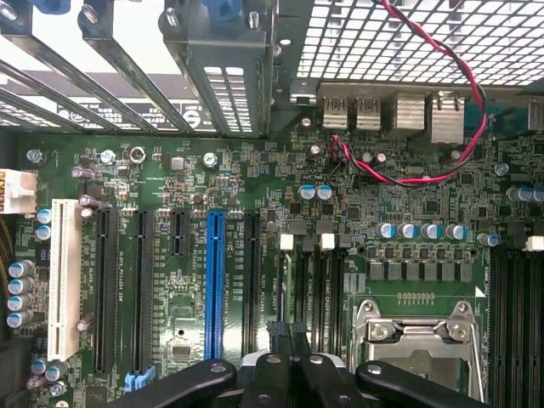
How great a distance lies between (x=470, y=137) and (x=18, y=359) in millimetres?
282

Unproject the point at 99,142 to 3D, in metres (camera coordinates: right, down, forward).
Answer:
(-0.099, -0.038, 0.191)

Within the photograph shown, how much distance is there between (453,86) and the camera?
160 millimetres

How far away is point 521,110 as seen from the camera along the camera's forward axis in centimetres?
17.7

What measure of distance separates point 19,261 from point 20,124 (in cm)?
7.6

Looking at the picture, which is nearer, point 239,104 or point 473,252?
point 239,104

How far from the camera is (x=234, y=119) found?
0.157 meters

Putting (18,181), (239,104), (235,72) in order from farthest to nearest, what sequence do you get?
(18,181)
(239,104)
(235,72)

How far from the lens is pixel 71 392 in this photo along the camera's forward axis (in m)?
0.189

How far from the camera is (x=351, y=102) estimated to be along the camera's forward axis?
7.15 inches

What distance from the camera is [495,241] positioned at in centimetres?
18.9

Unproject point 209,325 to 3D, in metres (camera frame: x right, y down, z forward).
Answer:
(-0.034, 0.065, 0.183)

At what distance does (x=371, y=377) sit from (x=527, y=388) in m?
0.172

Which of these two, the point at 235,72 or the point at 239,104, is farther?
the point at 239,104

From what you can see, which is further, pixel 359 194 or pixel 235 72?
pixel 359 194

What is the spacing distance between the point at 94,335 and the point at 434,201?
0.679ft

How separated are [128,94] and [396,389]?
0.435 feet

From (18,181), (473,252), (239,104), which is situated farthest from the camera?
(473,252)

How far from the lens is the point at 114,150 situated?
19.1 centimetres

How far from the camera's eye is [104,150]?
0.191 metres

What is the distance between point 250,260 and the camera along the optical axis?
7.37 inches

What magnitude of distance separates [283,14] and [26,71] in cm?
8.6

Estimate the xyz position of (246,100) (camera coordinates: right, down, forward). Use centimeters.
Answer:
(-0.9, -4.1, 12.8)
